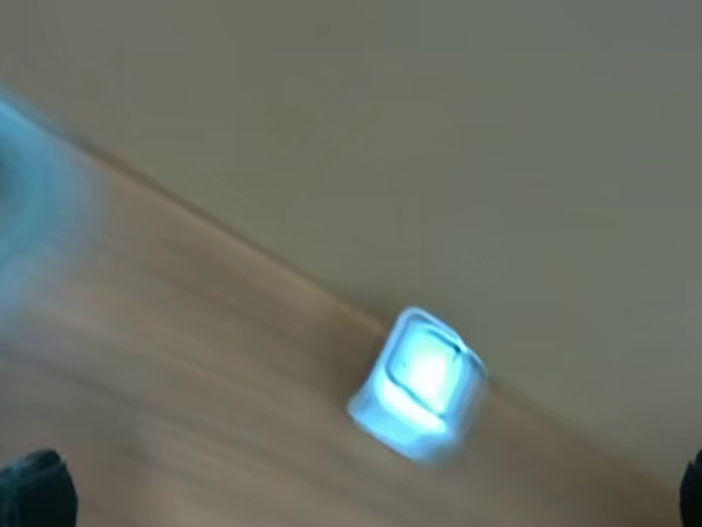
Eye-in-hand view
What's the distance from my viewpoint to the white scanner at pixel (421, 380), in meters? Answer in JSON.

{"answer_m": 0.649}

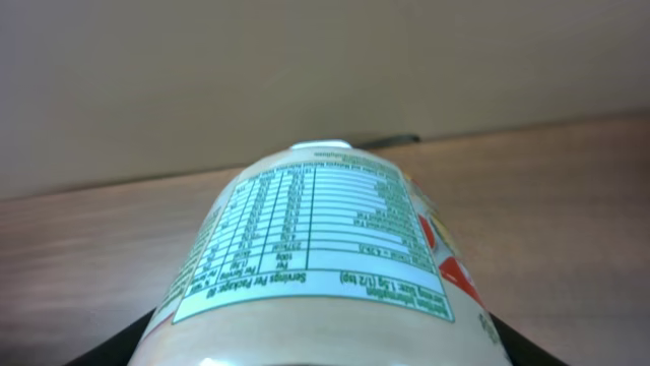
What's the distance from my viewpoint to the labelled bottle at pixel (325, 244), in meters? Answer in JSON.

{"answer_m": 0.063}

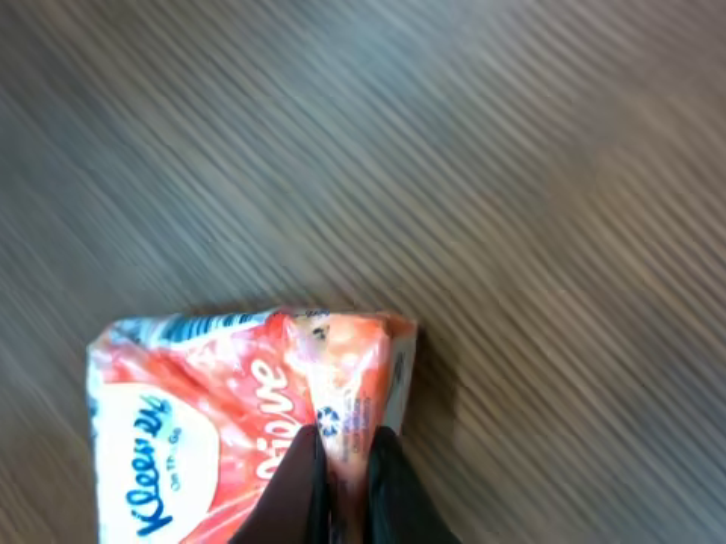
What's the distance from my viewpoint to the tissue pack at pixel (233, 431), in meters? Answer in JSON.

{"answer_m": 0.093}

